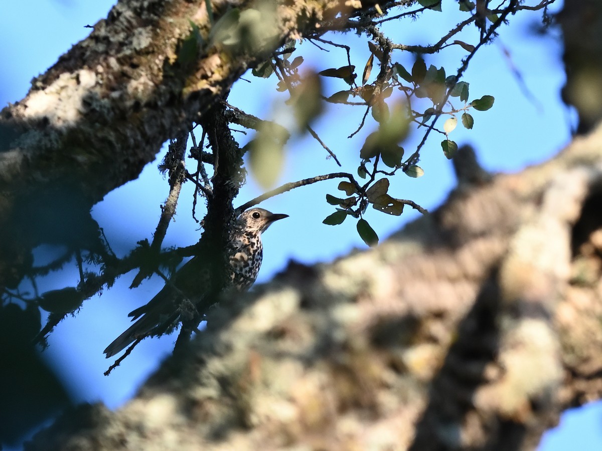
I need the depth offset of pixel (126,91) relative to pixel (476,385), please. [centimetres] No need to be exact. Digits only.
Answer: 16
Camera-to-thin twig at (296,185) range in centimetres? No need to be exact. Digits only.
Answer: 114
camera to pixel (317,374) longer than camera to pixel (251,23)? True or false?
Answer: False.
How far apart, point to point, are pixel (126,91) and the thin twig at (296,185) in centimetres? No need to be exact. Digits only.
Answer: 44
